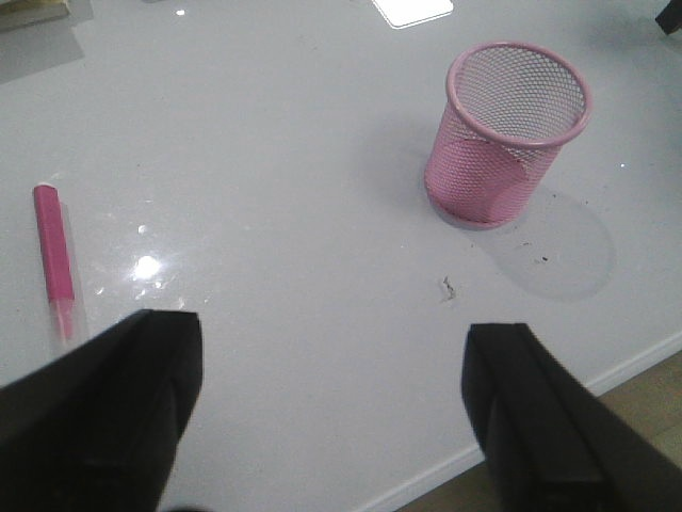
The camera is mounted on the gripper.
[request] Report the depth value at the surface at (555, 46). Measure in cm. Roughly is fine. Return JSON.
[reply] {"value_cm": 49}
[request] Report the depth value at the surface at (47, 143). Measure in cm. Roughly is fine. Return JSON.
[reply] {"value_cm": 41}
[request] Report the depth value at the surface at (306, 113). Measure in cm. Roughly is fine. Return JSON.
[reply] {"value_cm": 44}
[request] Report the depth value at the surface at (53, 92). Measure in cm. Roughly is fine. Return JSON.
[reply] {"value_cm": 44}
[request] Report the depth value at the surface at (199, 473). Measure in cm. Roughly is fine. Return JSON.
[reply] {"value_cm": 30}
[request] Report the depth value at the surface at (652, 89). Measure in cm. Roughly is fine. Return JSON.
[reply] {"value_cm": 46}
